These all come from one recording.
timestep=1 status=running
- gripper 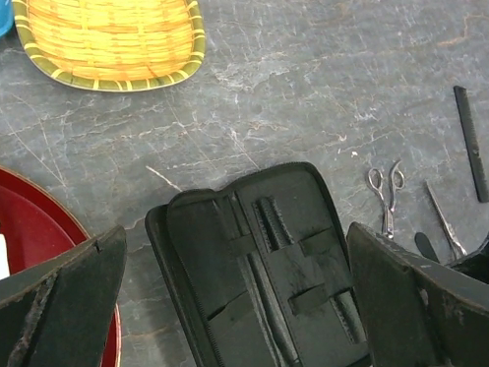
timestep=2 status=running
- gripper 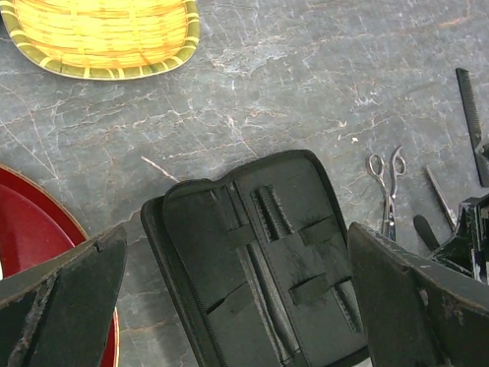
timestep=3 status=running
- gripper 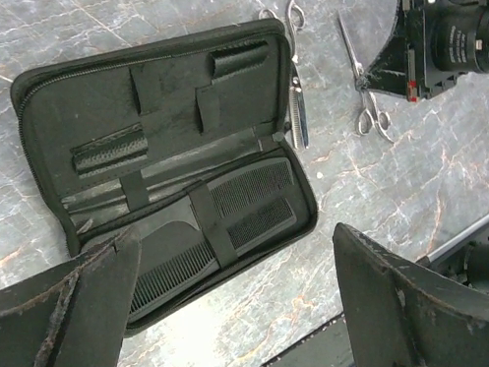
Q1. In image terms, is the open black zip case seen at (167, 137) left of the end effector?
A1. Yes.

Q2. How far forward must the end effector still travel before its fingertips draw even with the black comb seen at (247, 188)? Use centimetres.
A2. 14.6 cm.

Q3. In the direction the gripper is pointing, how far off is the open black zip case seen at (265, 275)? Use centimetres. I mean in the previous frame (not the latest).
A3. 9.1 cm.

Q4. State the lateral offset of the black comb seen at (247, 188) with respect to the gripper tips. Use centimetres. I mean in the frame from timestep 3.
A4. 0.8 cm right.

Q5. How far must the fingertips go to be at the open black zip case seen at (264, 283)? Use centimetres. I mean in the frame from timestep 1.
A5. 24.4 cm.

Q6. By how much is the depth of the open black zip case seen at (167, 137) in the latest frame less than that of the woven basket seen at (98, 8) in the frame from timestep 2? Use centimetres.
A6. 5.0 cm.

